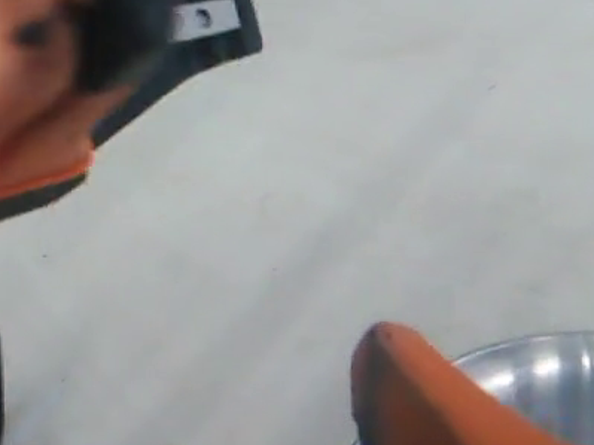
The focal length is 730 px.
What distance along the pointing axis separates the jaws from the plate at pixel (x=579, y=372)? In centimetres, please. 23.2
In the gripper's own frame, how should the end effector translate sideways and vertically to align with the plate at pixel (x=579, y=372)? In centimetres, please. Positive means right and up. (21.2, -16.1)
